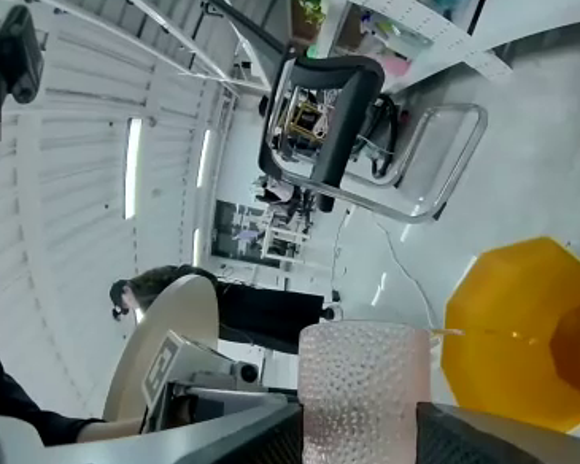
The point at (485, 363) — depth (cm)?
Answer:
23.1cm.
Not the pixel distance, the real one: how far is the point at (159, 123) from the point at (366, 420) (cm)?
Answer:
509.3cm.
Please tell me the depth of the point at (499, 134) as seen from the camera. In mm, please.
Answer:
550mm.
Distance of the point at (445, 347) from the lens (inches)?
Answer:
9.6in.
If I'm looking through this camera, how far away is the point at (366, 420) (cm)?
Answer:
6.9cm.
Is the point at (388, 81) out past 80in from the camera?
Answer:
Nope.
